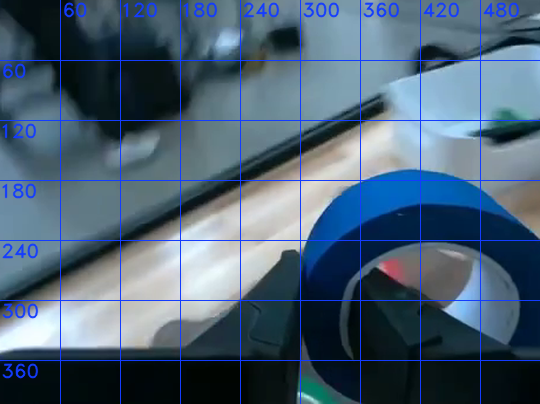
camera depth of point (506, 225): 0.08 m
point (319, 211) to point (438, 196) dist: 0.33 m
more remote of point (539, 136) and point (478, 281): Point (539, 136)
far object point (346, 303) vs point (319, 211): Point (319, 211)
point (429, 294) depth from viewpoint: 0.32 m
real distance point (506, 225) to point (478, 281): 0.03 m
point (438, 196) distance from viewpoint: 0.08 m
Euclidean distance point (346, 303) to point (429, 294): 0.26 m
